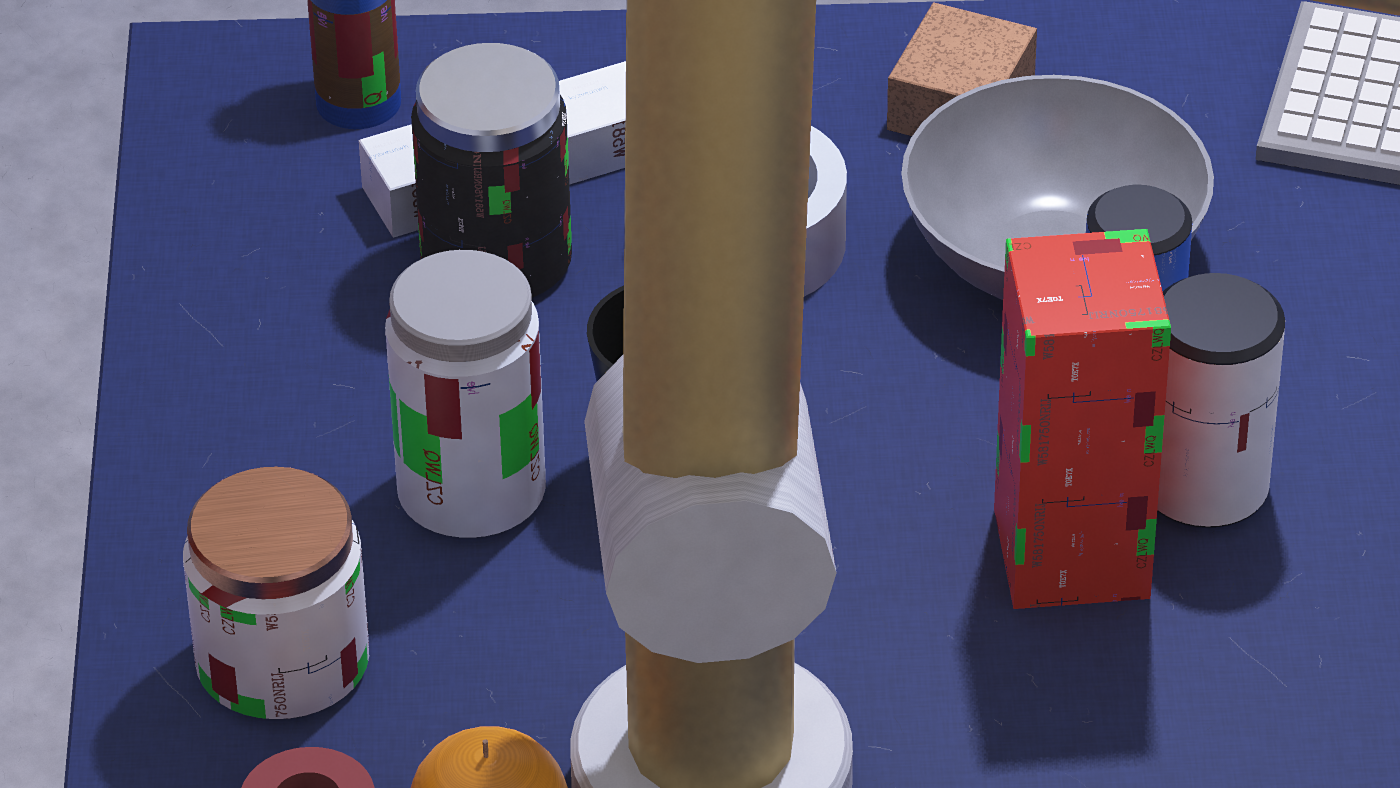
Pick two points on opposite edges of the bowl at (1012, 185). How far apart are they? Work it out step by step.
Physical size: about 15.8 cm
Edge pixels: (914, 217), (1192, 129)
Size in pixels = sqrt((1192 - 914)^2 + (217 - 129)^2) = 292 px
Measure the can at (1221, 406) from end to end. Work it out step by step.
Physical size: about 13.2 cm
Edge pixels: (1218, 526), (1225, 274)
Size in pixels = sqrt((1225 - 1218)^2 + (526 - 274)^2) = 252 px
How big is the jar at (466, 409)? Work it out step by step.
Physical size: about 15.0 cm
Edge pixels: (458, 250), (473, 537)
Size in pixels = sqrt((473 - 458)^2 + (537 - 250)^2) = 287 px
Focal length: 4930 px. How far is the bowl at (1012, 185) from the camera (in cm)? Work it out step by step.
Distance from the camera = focal length * physical size / size in pixels = 4930 * 15.8 / 292 = 266.8 cm
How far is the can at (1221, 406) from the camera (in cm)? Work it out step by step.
Distance from the camera = focal length * physical size / size in pixels = 4930 * 13.2 / 252 = 258.2 cm
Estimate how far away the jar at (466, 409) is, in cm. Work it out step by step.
Distance from the camera = focal length * physical size / size in pixels = 4930 * 15.0 / 287 = 257.7 cm
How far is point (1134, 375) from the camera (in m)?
2.358
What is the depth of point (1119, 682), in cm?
242.5
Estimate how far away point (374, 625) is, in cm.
245.9
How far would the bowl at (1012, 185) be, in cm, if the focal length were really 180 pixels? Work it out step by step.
Distance from the camera = focal length * physical size / size in pixels = 180 * 15.8 / 292 = 9.7 cm
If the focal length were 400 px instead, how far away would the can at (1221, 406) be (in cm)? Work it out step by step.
Distance from the camera = focal length * physical size / size in pixels = 400 * 13.2 / 252 = 21.0 cm
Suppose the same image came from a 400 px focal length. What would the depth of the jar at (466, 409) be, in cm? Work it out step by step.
Distance from the camera = focal length * physical size / size in pixels = 400 * 15.0 / 287 = 20.9 cm
